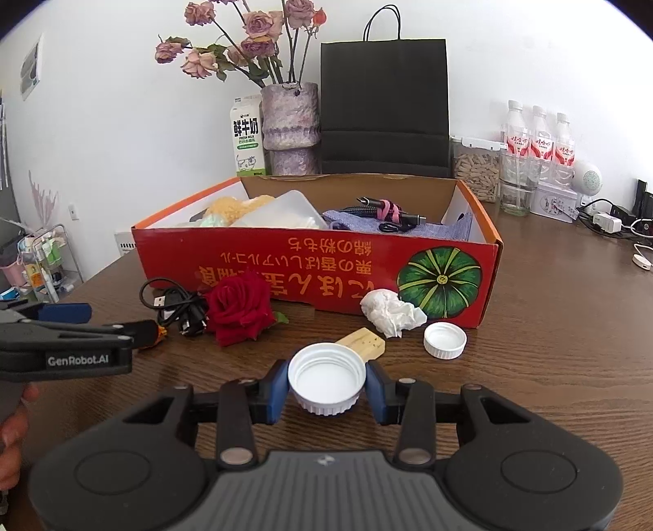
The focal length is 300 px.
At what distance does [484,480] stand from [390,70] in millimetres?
627

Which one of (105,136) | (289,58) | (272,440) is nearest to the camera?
(272,440)

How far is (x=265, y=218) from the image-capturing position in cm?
25.1

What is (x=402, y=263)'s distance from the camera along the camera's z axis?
20.0 centimetres

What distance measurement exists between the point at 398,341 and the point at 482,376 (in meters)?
0.07

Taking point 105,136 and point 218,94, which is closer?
point 218,94

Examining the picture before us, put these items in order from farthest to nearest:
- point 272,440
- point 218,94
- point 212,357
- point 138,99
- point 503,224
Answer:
point 138,99
point 218,94
point 503,224
point 212,357
point 272,440

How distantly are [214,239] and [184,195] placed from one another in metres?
0.79

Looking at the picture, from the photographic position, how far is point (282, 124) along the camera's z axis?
556mm

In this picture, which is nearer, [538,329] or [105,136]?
[538,329]

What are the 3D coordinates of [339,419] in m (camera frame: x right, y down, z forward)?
(0.007, 0.070, 0.161)

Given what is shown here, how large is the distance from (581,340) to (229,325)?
28.8 cm

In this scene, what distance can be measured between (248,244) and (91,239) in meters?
1.47

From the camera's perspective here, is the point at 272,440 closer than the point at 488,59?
Yes

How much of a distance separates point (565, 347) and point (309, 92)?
2.043 ft

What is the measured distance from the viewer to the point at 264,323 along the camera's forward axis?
8.41 inches

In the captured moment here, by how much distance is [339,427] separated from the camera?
156mm

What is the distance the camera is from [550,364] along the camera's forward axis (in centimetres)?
17.4

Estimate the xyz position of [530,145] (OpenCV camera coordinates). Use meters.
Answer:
(0.434, -0.319, 0.482)

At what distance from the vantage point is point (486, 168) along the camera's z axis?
19.54 inches

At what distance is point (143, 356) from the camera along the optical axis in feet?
0.68

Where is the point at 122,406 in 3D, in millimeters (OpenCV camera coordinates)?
(-141, 77, 164)

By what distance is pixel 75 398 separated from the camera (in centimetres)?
16.5
